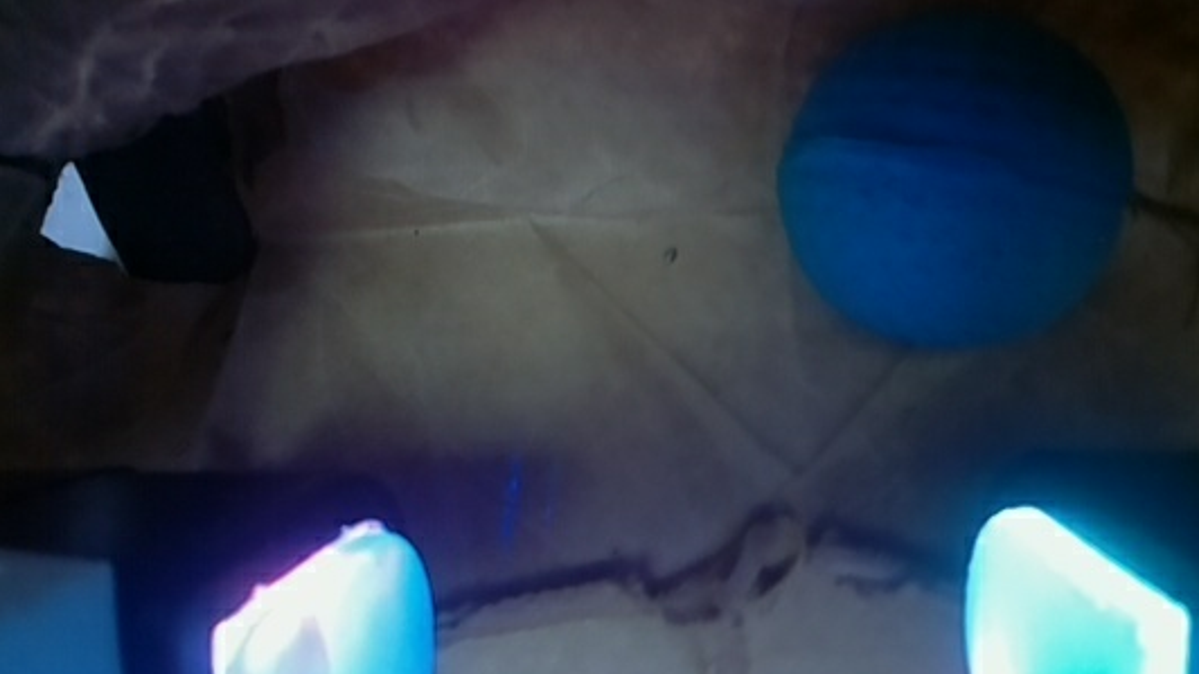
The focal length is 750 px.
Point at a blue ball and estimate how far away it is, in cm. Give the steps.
Position in the image: (954, 179)
Opposite edges: (888, 340), (1020, 23)
Span in pixels = sqrt((1020 - 888)**2 + (340 - 23)**2) = 343 px
Actual span ~ 3.9 cm
Depth = focal length * actual span / span in pixels = 750 * 3.9 / 343 = 8.5 cm
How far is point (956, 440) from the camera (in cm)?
9.7
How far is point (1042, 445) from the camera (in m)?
0.10
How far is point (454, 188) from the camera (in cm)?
10.3
